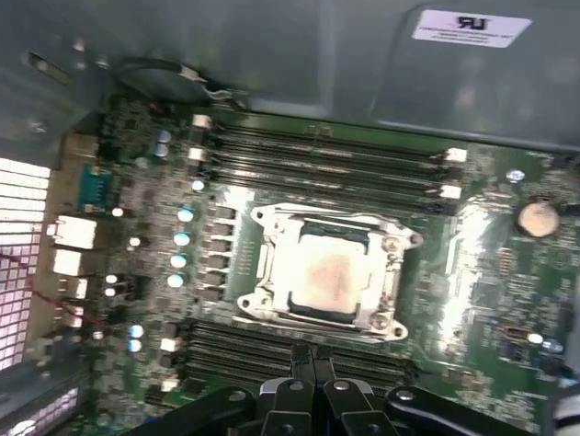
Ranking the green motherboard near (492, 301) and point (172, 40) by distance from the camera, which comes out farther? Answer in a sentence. Between the green motherboard near (492, 301) and point (172, 40), the greater distance from the camera belongs to the green motherboard near (492, 301).
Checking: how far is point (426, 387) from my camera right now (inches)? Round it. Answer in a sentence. Point (426, 387) sits 8 in from the camera.
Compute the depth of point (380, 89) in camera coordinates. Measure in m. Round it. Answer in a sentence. From where the picture was taken, point (380, 89) is about 0.17 m away.
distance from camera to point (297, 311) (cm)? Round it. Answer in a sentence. Point (297, 311) appears at a camera distance of 22 cm.
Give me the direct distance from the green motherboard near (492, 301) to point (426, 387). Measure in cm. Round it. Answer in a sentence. Taking depth into account, the green motherboard near (492, 301) and point (426, 387) are 6 cm apart.
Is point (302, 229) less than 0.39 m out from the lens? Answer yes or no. yes
